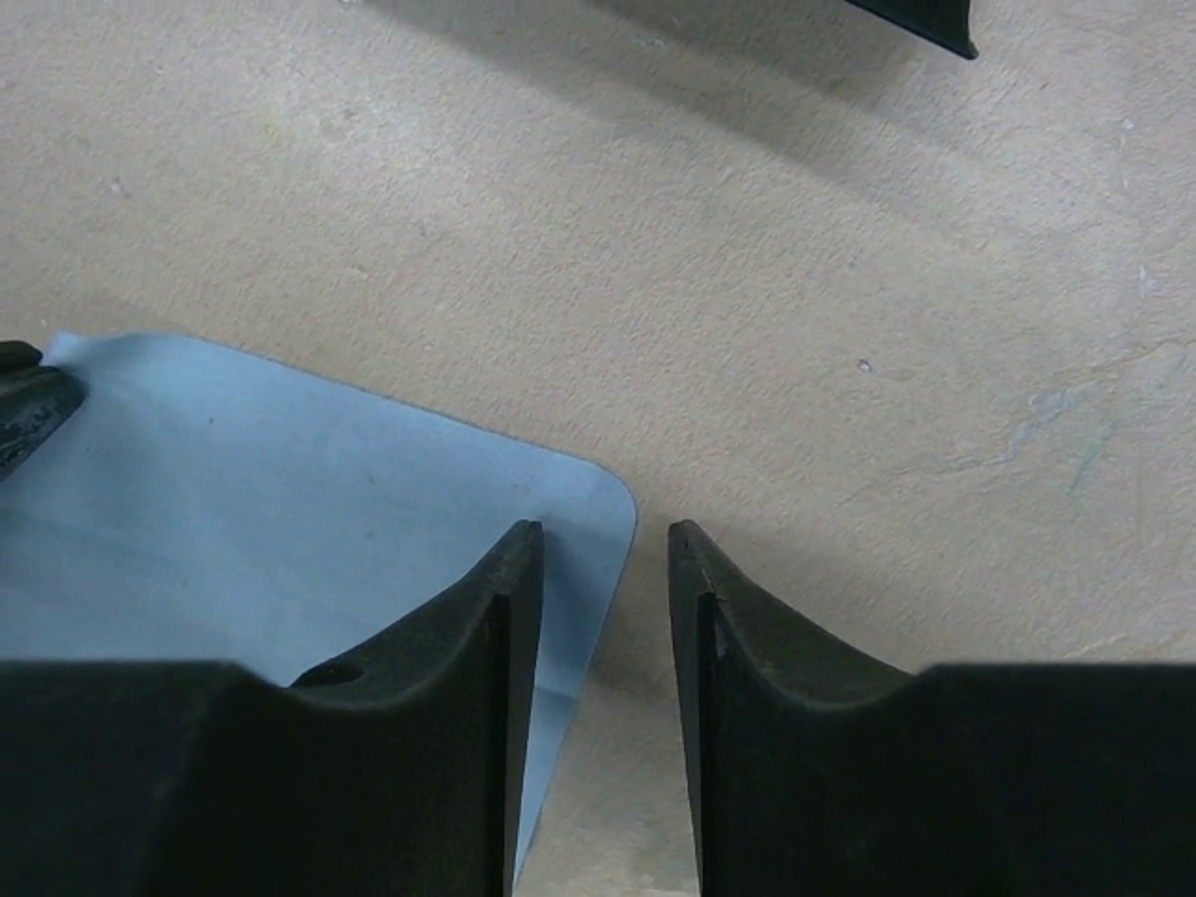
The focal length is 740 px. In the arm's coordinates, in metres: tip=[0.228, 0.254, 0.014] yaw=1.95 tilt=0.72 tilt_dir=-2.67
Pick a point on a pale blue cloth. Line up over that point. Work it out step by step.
Pale blue cloth: pixel (247, 509)
Where the gripper would land: (606, 531)
Error right in the image ≈ -0.078 m
Error up in the image ≈ 0.003 m
Image right, in the arm's axes = (cos(yaw), sin(yaw)) = (cos(1.95), sin(1.95)) = (-0.370, 0.929)
Image up, in the arm's axes = (-sin(yaw), cos(yaw)) = (-0.929, -0.370)
Move = error right × image right + error up × image up = -0.078 × (-0.370, 0.929) + 0.003 × (-0.929, -0.370) = (0.026, -0.074) m
Goal = tip + move = (0.228, 0.254) + (0.026, -0.074) = (0.254, 0.180) m
Length of the move = √(0.026² + (-0.074)²) = 0.078 m
Lined up before the move (within 0.02 m)? 0.078 ≥ 0.02, so no
